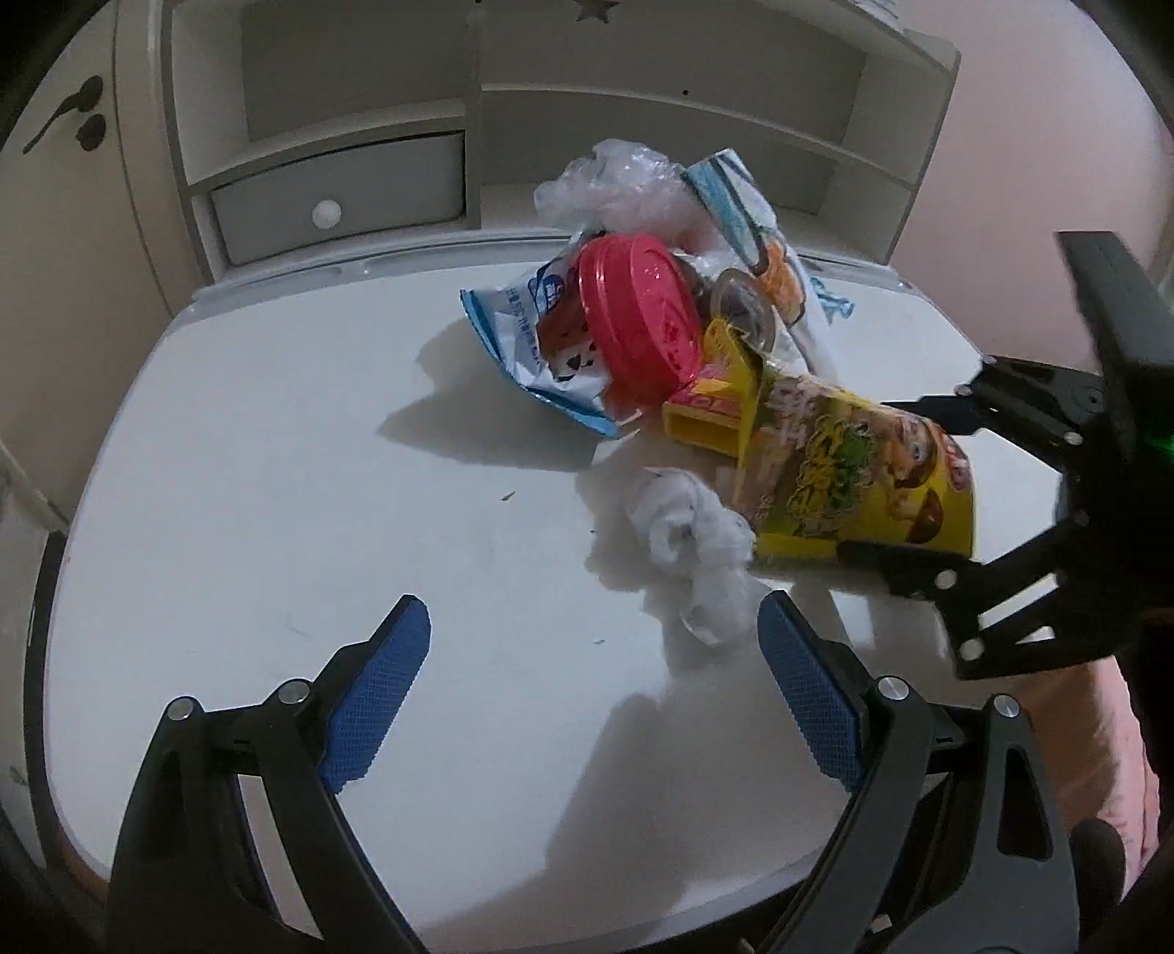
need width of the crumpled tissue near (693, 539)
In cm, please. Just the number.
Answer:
3.7
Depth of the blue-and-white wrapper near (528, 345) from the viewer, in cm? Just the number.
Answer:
17.5
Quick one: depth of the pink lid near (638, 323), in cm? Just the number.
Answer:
17.4
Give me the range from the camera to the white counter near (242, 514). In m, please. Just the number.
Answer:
0.157
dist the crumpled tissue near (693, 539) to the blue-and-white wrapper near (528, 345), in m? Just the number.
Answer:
0.099
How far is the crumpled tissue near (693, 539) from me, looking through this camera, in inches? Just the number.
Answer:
6.3
